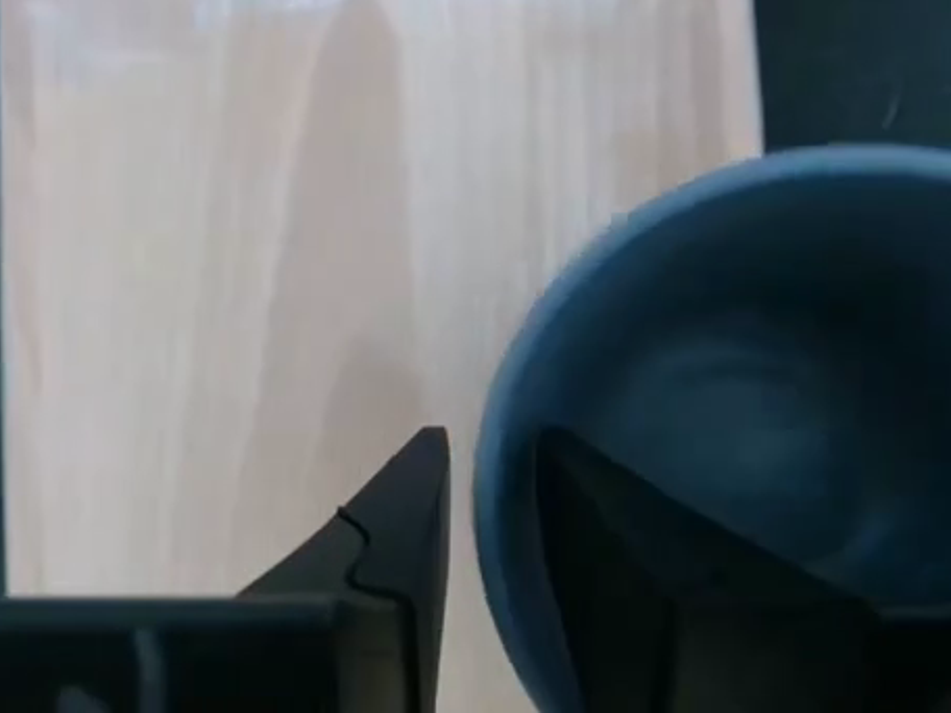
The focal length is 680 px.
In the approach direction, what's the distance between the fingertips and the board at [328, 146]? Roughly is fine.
3 inches
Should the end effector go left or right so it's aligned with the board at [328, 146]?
left
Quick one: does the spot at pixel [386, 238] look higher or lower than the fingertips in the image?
higher
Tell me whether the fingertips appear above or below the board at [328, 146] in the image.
below
